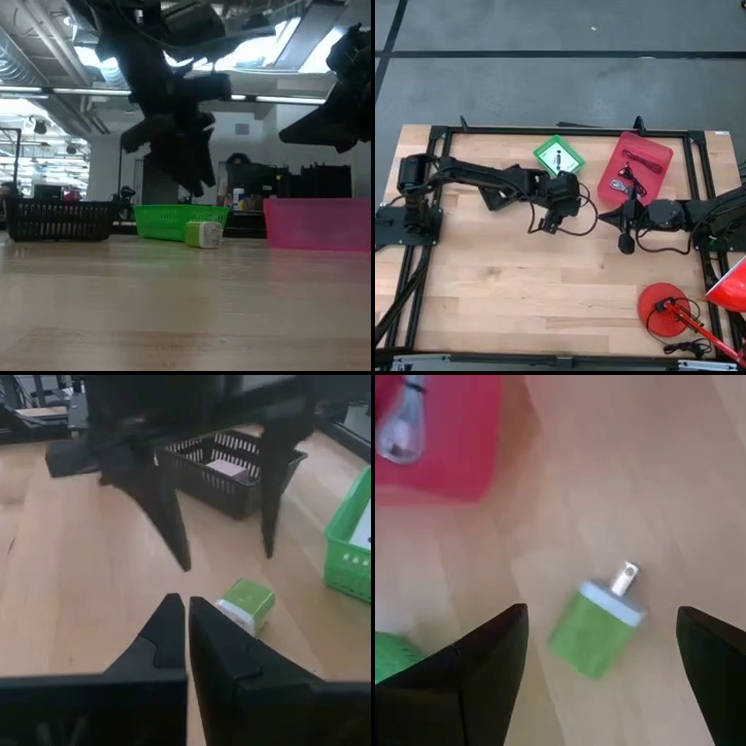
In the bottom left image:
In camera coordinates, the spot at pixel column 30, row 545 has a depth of thirteen inches.
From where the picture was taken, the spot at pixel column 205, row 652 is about three inches away.
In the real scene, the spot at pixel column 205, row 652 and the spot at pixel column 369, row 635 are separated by nine inches, point to point.
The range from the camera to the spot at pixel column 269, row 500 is eight inches.
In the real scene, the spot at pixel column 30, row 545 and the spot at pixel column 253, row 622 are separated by nine inches, point to point.
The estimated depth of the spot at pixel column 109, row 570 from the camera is twelve inches.
